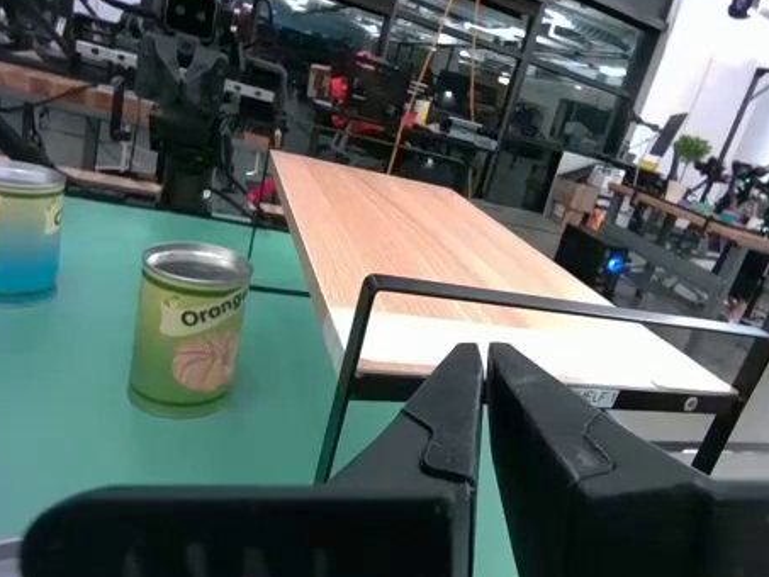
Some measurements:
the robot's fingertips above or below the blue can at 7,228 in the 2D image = below
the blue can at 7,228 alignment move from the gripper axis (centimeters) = 32.5 to the left, 4.9 down
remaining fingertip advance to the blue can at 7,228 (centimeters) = 28.8
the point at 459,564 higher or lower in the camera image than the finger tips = lower
